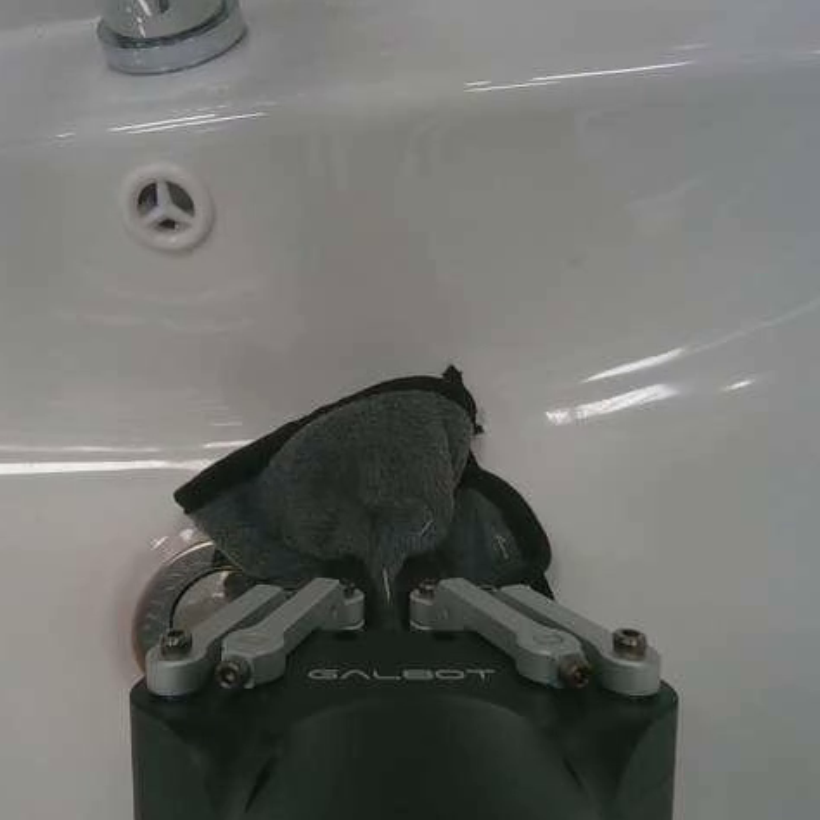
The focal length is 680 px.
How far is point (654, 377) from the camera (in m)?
0.245
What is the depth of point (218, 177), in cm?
20.7
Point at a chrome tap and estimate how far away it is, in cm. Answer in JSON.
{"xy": [151, 35], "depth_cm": 21.7}
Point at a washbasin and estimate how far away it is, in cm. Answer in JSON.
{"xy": [616, 208], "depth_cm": 20.1}
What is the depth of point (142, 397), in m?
0.251
